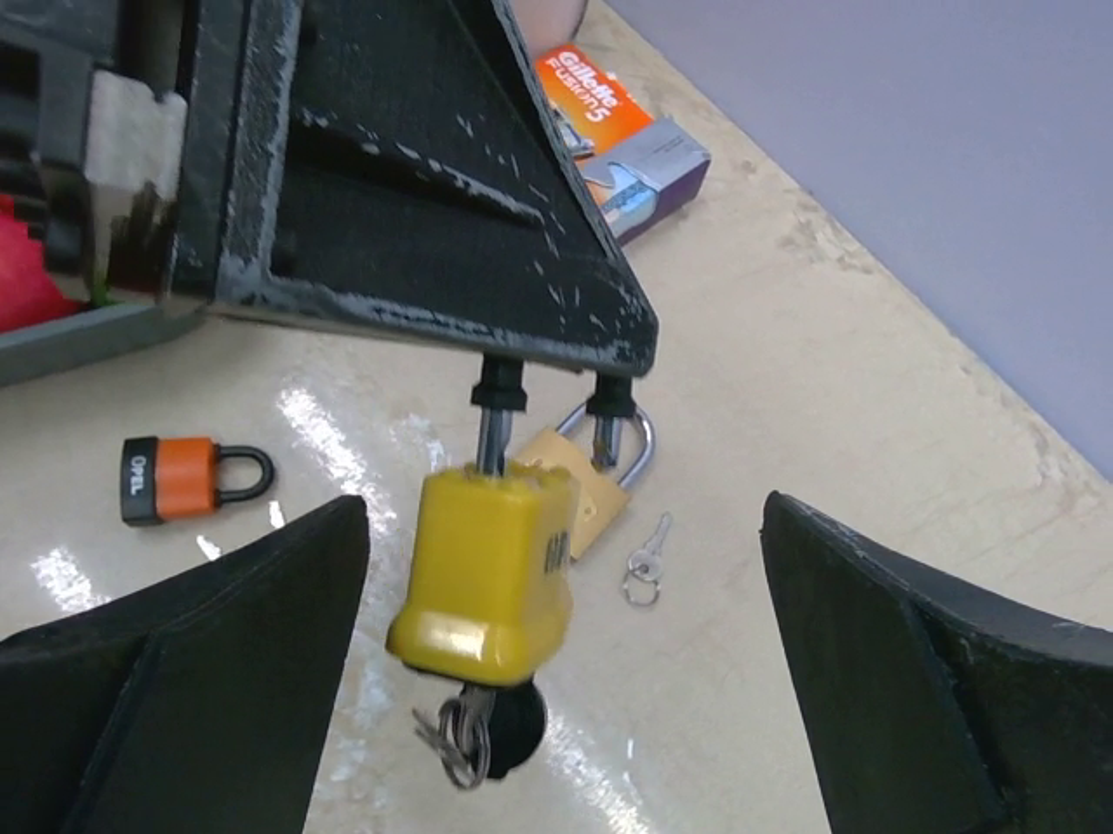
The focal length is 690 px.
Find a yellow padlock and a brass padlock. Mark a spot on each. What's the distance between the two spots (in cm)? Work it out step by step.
Yellow padlock: at (484, 615), depth ≈ 11.1 cm
Brass padlock: at (604, 496), depth ≈ 39.4 cm
Difference in the image plane ≈ 3.5 cm
Depth difference = 39.4 - 11.1 = 28.3 cm
Distance = sqrt(difference in the image plane^2 + depth difference^2) = sqrt(3.5^2 + 28.3^2) = 28.5 cm
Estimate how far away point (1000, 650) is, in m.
0.069
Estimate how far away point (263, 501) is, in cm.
37.6
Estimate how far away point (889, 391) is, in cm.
47.5
